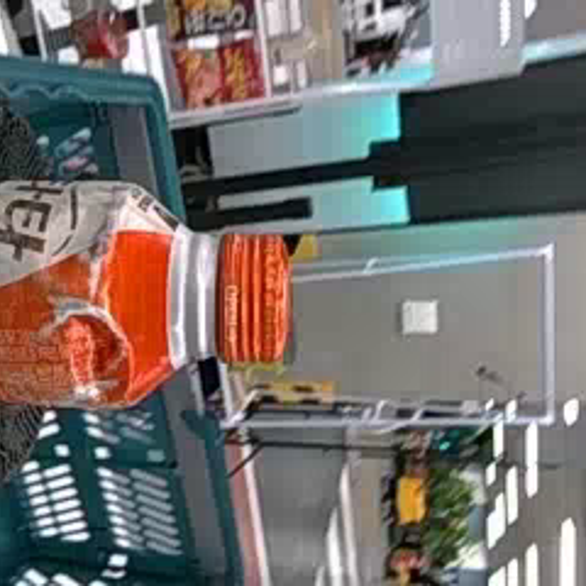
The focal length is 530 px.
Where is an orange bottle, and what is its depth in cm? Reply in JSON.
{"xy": [30, 291], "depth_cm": 13.0}
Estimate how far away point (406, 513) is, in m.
7.336
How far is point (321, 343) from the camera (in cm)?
222.6
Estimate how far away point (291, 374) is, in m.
2.319
